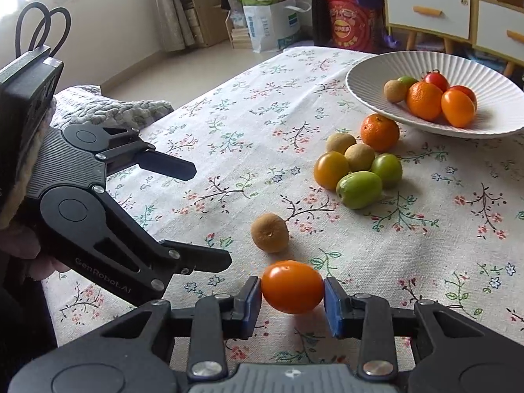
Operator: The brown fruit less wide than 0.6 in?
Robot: No
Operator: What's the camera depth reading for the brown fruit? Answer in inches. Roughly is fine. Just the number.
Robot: 8
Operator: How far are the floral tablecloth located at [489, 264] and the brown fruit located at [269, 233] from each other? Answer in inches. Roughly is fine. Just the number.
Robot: 6
